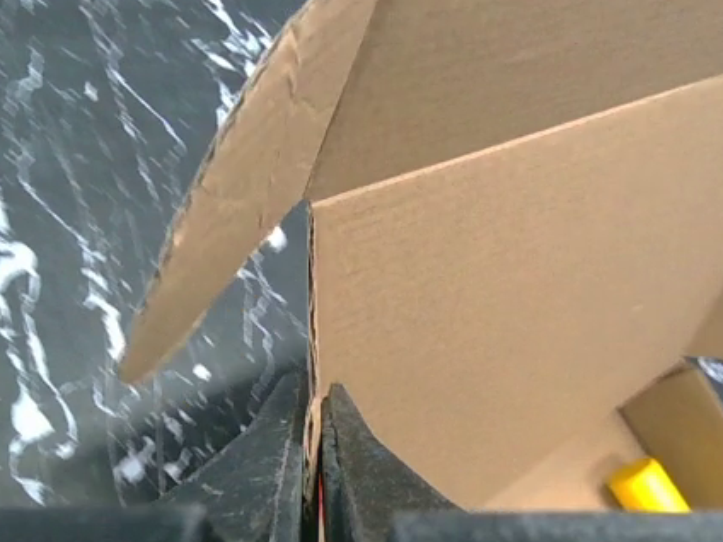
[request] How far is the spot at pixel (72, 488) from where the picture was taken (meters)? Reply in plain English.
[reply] The camera sees the spot at pixel (72, 488) at a depth of 0.274 meters.
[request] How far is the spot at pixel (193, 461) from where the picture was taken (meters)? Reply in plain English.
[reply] The camera sees the spot at pixel (193, 461) at a depth of 0.302 meters.
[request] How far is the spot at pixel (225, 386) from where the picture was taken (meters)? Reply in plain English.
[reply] The camera sees the spot at pixel (225, 386) at a depth of 0.324 meters.
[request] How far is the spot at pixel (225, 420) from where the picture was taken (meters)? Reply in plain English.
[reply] The camera sees the spot at pixel (225, 420) at a depth of 0.316 meters.
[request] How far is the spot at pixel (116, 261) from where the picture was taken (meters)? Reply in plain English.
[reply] The camera sees the spot at pixel (116, 261) at a depth of 0.325 meters.
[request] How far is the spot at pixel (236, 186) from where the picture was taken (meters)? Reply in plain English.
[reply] The camera sees the spot at pixel (236, 186) at a depth of 0.107 meters.
